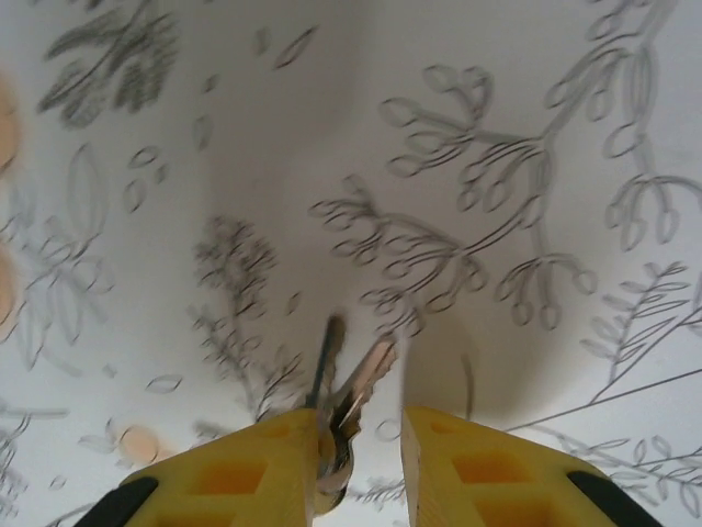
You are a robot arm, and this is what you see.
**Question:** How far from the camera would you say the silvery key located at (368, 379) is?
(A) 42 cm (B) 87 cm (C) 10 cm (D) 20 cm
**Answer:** C

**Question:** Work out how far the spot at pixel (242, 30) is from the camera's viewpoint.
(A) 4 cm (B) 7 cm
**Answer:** B

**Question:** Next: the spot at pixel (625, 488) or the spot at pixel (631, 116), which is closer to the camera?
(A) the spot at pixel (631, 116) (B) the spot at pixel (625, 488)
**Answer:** A

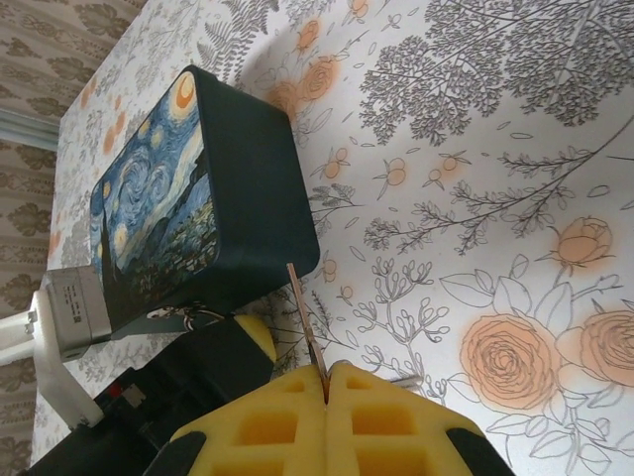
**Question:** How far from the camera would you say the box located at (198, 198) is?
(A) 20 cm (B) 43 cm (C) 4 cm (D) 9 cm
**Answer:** A

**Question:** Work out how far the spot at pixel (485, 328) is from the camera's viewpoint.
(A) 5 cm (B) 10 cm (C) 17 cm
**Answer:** C

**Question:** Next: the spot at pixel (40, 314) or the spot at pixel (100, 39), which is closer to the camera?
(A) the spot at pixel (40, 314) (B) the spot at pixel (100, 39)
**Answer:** A

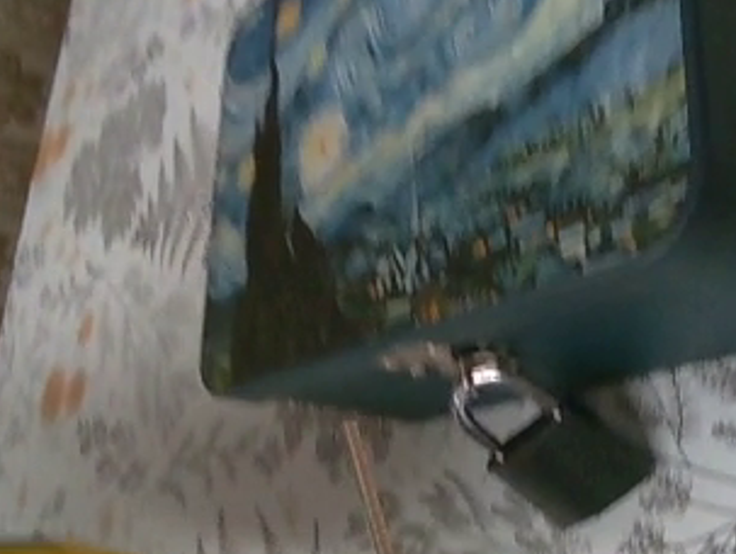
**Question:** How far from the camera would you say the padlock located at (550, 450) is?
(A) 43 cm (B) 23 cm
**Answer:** B

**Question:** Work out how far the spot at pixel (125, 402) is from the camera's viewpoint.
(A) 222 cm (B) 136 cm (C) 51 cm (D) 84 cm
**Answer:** C

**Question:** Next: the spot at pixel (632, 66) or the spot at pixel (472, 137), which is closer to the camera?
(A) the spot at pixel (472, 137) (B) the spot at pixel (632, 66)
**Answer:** B

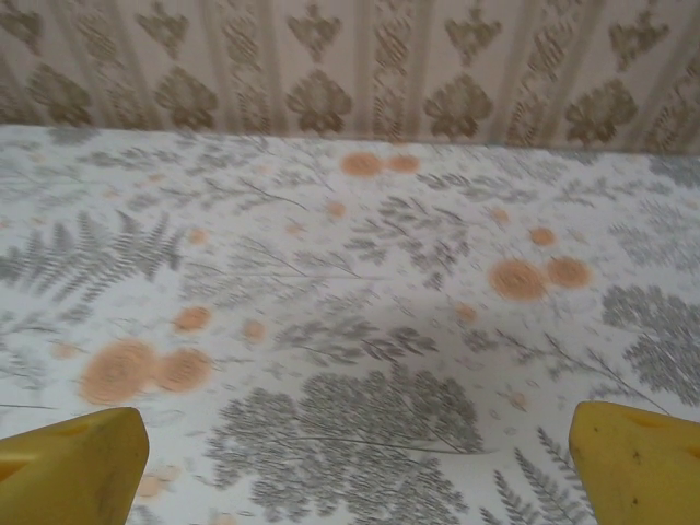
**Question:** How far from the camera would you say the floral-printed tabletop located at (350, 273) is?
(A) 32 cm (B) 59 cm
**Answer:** A

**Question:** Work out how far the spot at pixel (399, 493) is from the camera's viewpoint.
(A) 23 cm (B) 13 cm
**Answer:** A

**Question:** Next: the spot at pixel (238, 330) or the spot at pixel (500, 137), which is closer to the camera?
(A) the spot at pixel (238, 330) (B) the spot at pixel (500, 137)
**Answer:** A

